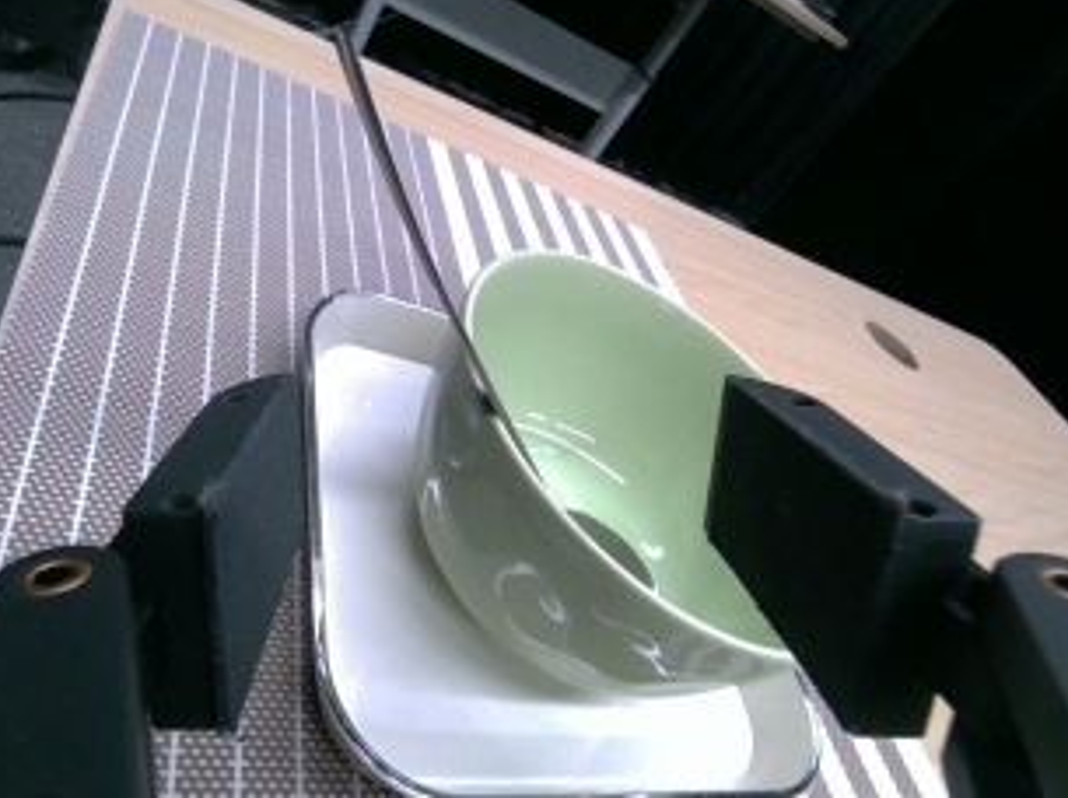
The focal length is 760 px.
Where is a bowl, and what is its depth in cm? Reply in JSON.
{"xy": [586, 575], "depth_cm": 14.3}
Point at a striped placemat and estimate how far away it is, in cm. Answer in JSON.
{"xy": [215, 215], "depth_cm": 26.6}
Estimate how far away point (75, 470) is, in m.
0.175
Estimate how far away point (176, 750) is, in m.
0.145
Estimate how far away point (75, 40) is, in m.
1.337
